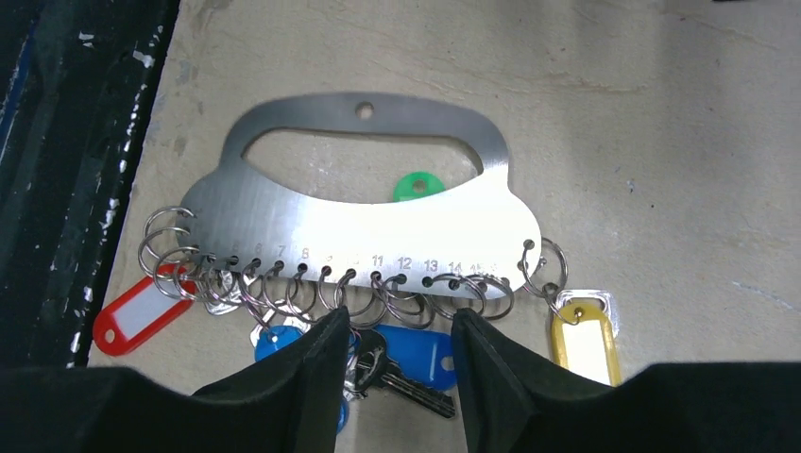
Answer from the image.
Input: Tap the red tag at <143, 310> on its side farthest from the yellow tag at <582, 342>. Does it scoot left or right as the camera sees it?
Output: right
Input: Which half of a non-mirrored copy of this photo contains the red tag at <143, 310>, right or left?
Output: left
